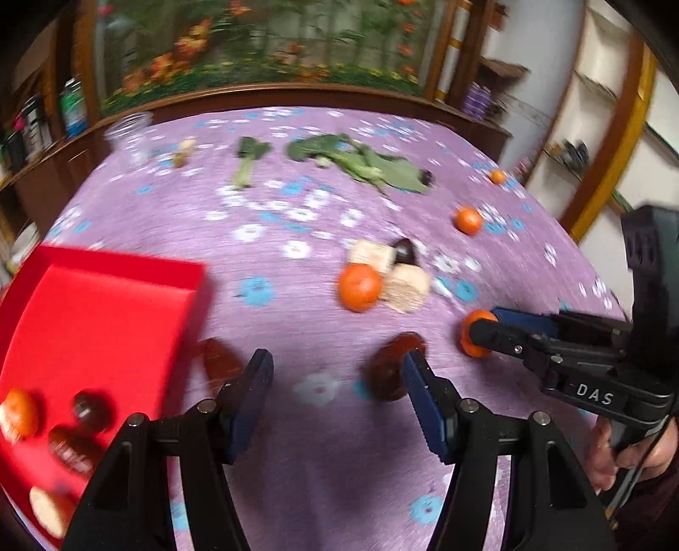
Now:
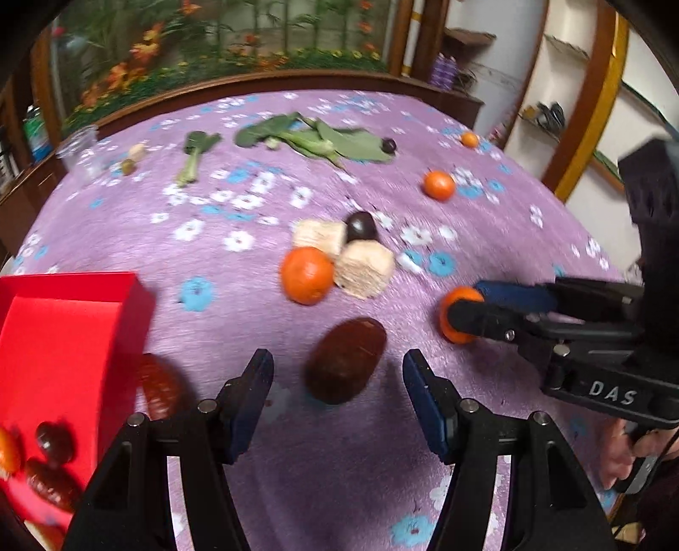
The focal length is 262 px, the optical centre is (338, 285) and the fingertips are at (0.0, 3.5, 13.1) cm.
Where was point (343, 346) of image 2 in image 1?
[392, 350]
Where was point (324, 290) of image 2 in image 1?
[372, 301]
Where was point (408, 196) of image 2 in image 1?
[442, 228]
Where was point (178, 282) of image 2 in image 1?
[238, 278]
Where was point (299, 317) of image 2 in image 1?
[349, 322]
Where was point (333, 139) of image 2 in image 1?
[379, 166]
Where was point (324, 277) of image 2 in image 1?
[374, 291]
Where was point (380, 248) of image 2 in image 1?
[421, 272]
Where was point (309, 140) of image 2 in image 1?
[356, 163]
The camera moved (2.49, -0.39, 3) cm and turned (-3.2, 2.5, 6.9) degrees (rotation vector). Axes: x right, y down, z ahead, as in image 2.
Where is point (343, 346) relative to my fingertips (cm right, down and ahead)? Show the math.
In image 1: (392, 350)
Lens distortion: small
Corrected for the turn = (392, 350) rotated by (3.2, -2.5, -6.9) degrees = (386, 328)
Shift in x = 386 - 343 = 43 px
Pixels from centre = 386 - 338 = 48 px
Depth = (focal length * move right - pixels from centre * move ahead) / shift = (262 * 2.49 - 48 * 3) / 43 = (652.38 - 144) / 43 = 508.38 / 43 = 11.8 cm
Right of the camera = (x - centre x) * depth / focal length = (343 - 338) * 11.8 / 262 = 0.2 cm
Down from the camera = (y - centre y) * depth / focal length = (346 - 285) * 11.8 / 262 = 2.7 cm
From the fingertips = (right, down, depth) - fingertips = (0.2, 2.7, 11.8) - (0.0, 3.5, 13.1) = (0.2, -0.8, -1.3) cm
Is that point where the fingertips would close? yes
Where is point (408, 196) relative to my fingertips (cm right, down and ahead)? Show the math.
In image 1: (442, 228)
Lens distortion: too large to triangulate
Estimated depth ~ 24.3 cm
Right of the camera ~ 6.9 cm
Down from the camera ~ -8.9 cm
From the fingertips = (right, down, depth) - fingertips = (6.9, -8.9, 24.3) - (0.0, 3.5, 13.1) = (6.9, -12.4, 11.2) cm
Is that point where the fingertips would close? no
